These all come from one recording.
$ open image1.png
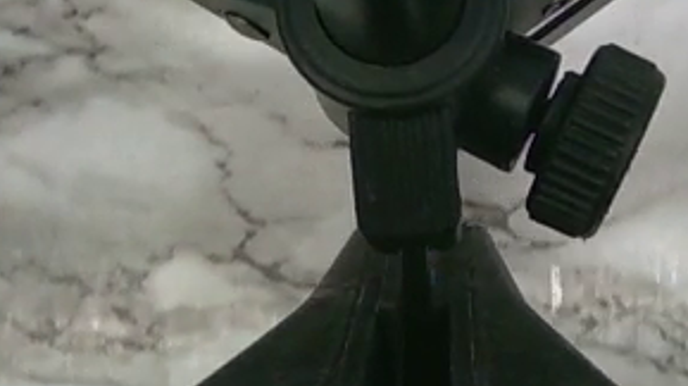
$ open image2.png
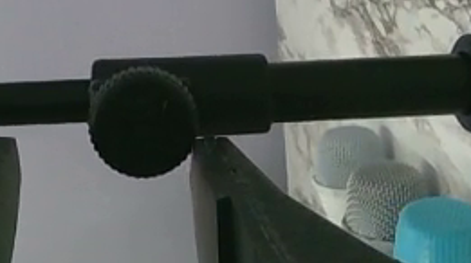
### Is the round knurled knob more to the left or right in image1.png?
right

